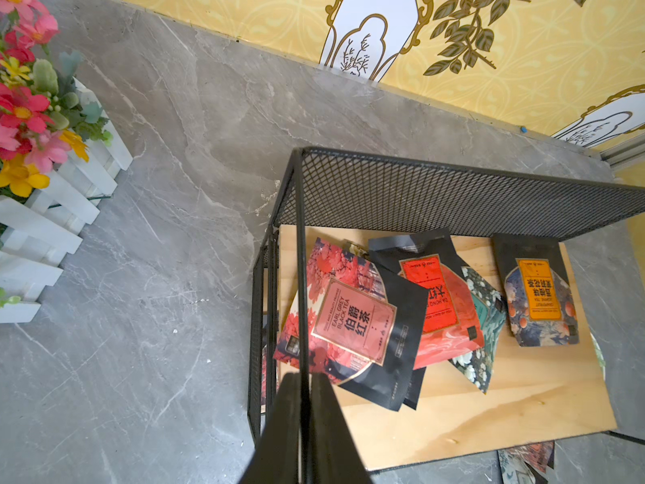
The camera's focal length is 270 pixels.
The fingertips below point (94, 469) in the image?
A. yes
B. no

B

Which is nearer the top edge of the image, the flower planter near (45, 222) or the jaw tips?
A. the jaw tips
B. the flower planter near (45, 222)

B

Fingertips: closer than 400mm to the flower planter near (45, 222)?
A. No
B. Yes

B

